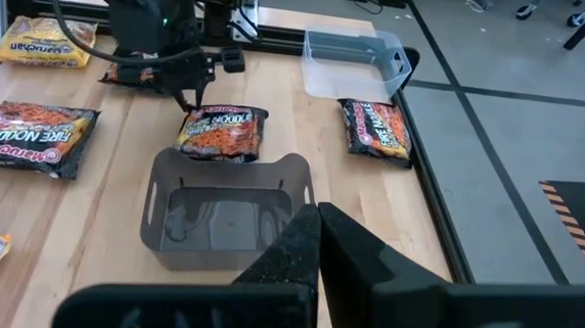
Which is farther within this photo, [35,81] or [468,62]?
[468,62]

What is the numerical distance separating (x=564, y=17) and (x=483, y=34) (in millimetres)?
1233

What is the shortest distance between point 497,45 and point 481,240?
1968 mm

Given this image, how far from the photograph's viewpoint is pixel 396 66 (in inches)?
26.55

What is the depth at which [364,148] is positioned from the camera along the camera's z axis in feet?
1.79

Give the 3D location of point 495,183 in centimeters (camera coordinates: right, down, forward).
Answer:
(108.5, 10.4, 178.7)

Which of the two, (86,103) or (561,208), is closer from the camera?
(86,103)

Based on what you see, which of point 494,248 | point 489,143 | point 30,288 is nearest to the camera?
point 30,288

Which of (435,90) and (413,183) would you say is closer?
(413,183)

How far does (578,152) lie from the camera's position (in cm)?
207.6

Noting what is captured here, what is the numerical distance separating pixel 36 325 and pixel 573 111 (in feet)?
10.03

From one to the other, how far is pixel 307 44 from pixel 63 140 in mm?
440

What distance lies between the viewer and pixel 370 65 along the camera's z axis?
0.74m

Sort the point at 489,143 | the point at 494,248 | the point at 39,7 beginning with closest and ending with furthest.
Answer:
the point at 39,7
the point at 494,248
the point at 489,143

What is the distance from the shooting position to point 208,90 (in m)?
0.60

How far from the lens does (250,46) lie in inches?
27.18

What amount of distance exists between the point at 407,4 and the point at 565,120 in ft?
5.00

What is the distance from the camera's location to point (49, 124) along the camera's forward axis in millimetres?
459

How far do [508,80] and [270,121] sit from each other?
8.306 feet

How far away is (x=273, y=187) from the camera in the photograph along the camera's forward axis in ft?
1.63

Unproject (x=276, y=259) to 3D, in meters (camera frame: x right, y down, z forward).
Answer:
(-0.003, 0.019, 0.067)

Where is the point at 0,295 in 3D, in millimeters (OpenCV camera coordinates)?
(-320, 145, 349)

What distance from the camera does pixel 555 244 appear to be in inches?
63.67
